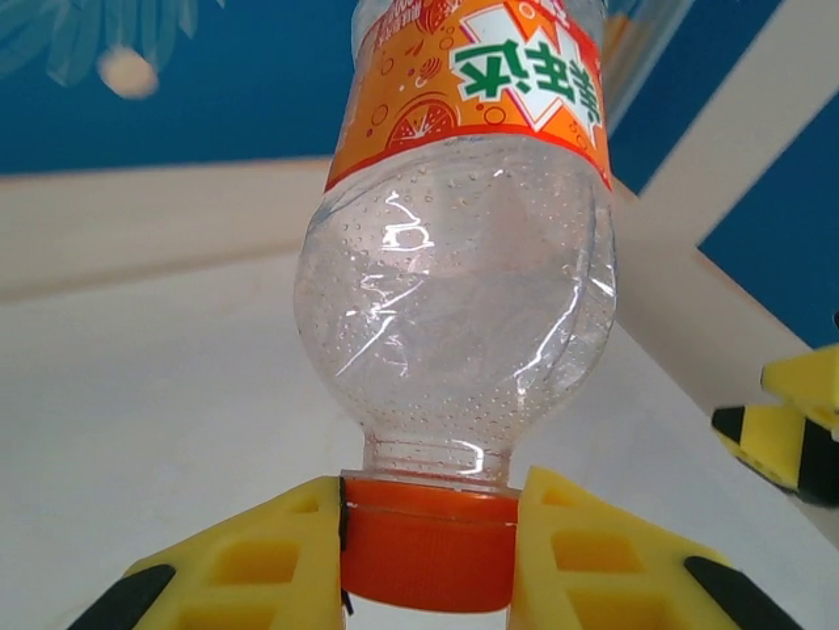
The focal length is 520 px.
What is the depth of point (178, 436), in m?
0.44
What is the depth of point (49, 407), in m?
0.42
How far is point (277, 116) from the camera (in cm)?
49.5
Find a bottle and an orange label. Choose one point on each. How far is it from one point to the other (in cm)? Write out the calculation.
Bottle: at (455, 282), depth ≈ 8.3 cm
Orange label: at (450, 68), depth ≈ 9.2 cm
Difference across the image ≈ 3.9 cm
Depth difference = 9.2 - 8.3 = 0.9 cm
Distance = sqrt(difference across the image^2 + depth difference^2) = sqrt(3.9^2 + 0.9^2) = 4.0 cm
